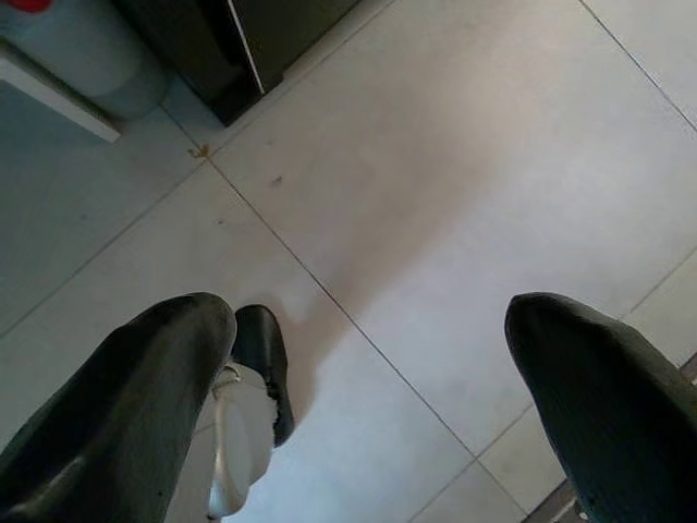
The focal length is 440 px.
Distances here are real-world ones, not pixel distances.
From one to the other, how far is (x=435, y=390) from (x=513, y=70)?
19.35 inches

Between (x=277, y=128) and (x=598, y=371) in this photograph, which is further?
(x=277, y=128)

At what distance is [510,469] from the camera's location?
2.117 feet

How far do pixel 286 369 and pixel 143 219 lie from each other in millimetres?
301

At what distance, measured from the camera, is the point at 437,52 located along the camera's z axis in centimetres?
65.0

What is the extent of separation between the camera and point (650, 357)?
0.221ft

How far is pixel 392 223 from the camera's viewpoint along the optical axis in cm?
63.9

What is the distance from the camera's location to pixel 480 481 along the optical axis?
25.39 inches

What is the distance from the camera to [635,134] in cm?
67.0

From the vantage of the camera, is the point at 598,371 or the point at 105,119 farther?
the point at 105,119

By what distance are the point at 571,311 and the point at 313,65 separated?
63.4 centimetres

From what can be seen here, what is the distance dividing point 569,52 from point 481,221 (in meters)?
0.296

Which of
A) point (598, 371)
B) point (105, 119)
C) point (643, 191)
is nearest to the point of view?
point (598, 371)

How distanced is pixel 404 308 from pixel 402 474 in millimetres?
243

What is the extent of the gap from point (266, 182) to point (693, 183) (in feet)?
2.139

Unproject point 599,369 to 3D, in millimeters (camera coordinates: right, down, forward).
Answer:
(40, 18, 70)

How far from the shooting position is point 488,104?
65.2cm

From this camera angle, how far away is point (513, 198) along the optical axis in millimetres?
652

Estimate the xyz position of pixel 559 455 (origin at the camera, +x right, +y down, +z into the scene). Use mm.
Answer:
(41, 39, 85)

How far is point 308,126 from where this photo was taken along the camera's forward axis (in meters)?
0.637

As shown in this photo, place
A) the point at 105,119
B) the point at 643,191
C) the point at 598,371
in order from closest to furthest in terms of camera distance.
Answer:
the point at 598,371 → the point at 105,119 → the point at 643,191

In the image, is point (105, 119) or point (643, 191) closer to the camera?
point (105, 119)

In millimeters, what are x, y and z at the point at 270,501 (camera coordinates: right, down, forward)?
(-115, 355, 639)
